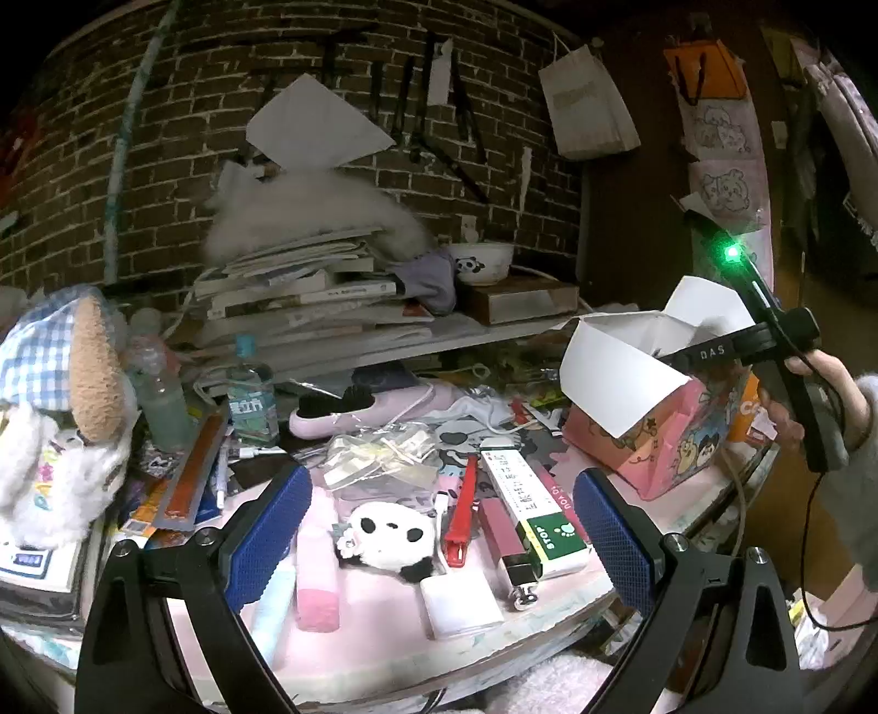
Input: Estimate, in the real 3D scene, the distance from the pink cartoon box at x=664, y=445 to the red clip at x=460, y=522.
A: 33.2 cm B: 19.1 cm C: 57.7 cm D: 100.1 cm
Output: B: 19.1 cm
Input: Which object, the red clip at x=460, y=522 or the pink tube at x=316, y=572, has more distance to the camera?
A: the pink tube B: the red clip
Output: B: the red clip
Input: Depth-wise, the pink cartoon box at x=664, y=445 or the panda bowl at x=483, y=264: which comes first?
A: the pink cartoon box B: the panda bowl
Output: A: the pink cartoon box
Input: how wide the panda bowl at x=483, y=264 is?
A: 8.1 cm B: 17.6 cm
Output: A: 8.1 cm
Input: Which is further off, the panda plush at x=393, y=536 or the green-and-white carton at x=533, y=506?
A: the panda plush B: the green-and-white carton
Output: B: the green-and-white carton
